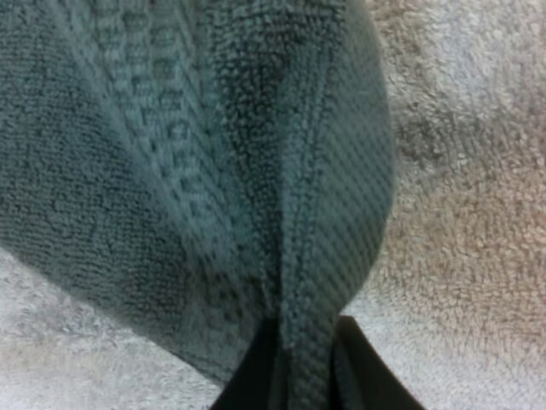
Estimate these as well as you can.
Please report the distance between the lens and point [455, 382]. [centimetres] 16.6 cm from the camera.
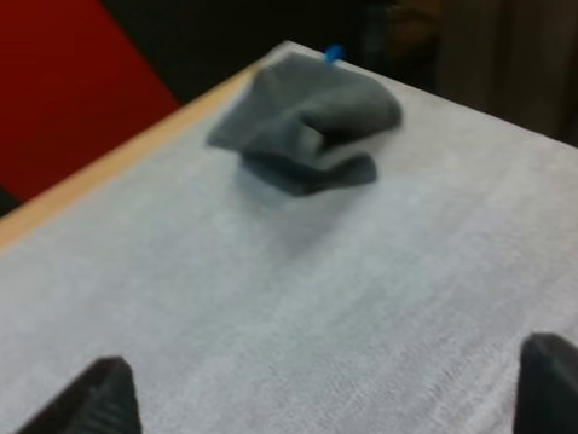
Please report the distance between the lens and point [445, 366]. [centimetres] 56.8 cm from the camera.
